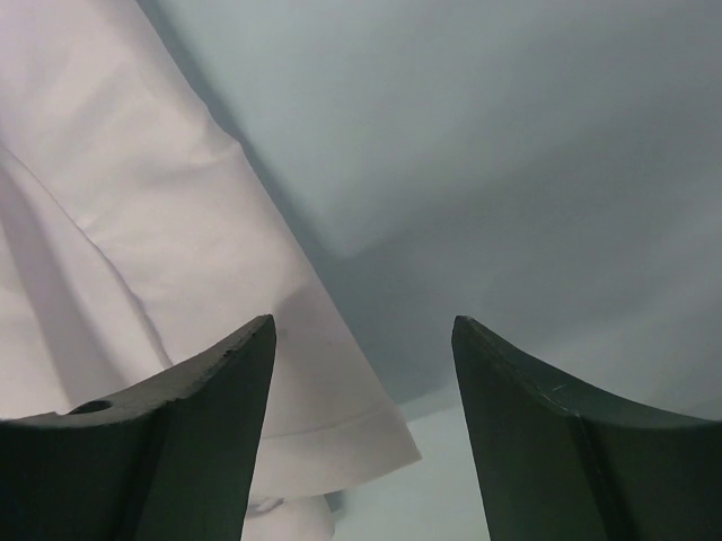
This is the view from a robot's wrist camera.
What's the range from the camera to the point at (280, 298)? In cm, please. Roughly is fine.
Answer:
around 16cm
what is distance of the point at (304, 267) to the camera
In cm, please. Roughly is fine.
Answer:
around 16cm
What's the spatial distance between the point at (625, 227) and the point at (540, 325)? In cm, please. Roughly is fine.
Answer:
around 5cm
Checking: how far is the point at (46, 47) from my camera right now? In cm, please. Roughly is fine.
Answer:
around 15cm
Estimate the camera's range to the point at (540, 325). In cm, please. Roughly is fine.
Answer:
around 16cm
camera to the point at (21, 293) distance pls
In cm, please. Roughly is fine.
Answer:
around 17cm
